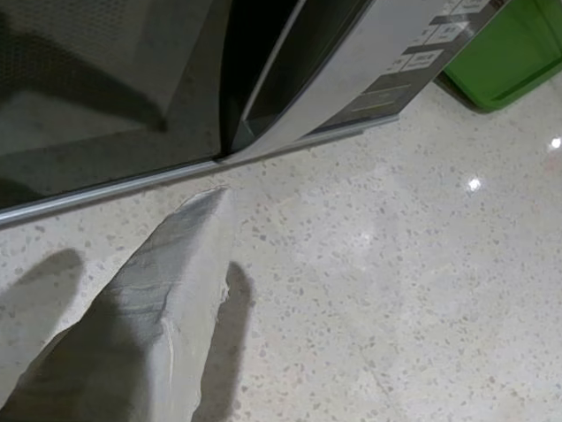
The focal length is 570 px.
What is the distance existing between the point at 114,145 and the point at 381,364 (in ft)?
0.575

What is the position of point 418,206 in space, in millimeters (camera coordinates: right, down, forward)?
(89, -3, 360)

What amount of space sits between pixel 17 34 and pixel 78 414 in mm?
114

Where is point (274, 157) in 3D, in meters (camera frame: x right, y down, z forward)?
(-0.003, -0.030, 0.332)

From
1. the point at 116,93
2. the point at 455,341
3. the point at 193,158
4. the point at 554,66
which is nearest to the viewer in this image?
the point at 116,93

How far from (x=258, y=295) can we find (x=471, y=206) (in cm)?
17.4

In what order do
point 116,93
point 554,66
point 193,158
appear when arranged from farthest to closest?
point 554,66, point 193,158, point 116,93

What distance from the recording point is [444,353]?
320mm

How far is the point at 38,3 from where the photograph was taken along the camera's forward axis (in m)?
0.151

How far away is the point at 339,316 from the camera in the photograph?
0.992 ft

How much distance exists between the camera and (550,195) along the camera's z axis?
0.417 metres

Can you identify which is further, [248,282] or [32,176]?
[248,282]

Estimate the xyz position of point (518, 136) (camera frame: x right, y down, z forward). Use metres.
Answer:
(0.187, -0.059, 0.431)

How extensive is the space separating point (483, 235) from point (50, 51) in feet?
0.961

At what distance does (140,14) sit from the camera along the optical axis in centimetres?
16.9

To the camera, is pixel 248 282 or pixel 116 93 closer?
pixel 116 93

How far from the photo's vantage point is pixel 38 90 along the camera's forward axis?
0.176 meters

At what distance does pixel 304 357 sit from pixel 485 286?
143 millimetres

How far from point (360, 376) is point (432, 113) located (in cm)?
20.4

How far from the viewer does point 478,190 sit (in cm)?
38.8

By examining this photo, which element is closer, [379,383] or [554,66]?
[379,383]

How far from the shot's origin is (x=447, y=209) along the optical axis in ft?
1.211

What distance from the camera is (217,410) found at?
25.2 centimetres
